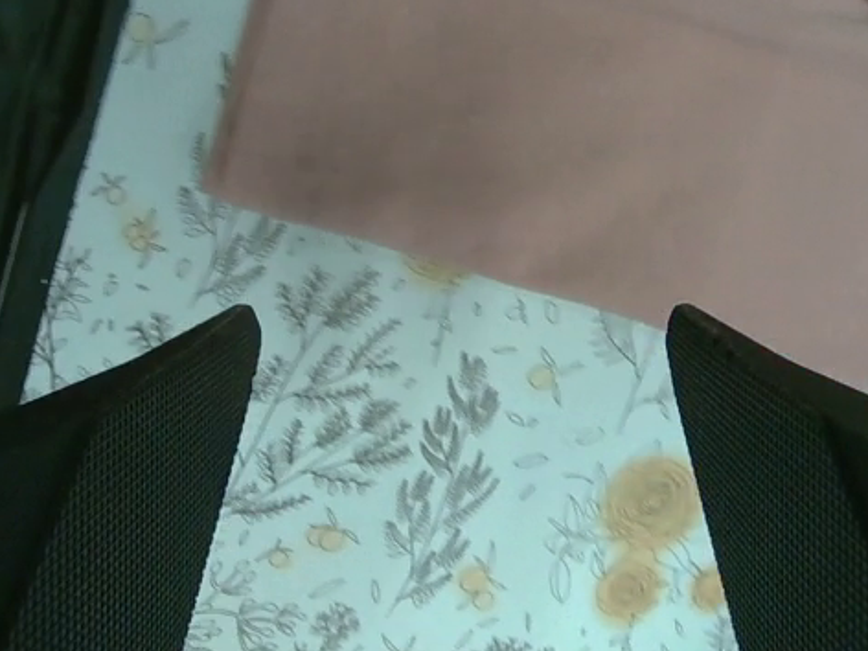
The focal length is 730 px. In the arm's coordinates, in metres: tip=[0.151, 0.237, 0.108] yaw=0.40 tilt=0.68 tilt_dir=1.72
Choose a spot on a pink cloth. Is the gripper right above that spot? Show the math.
Pink cloth: pixel (633, 46)
Spot straight below the gripper: (406, 223)
Gap right in the picture ≈ 0.077 m
Gap up in the picture ≈ 0.060 m
Picture right, in the arm's axes = (cos(yaw), sin(yaw)) = (cos(0.40), sin(0.40)) = (0.921, 0.389)
Picture up, in the arm's axes = (-sin(yaw), cos(yaw)) = (-0.389, 0.921)
Move = gap right × picture right + gap up × picture up = 0.077 × (0.921, 0.389) + 0.060 × (-0.389, 0.921) = (0.048, 0.085) m
Goal = tip + move = (0.151, 0.237) + (0.048, 0.085) = (0.199, 0.322) m
Distance to move = √(0.048² + 0.085²) = 0.098 m
Lined up (within 0.02 m)? 0.098 ≥ 0.02, so no
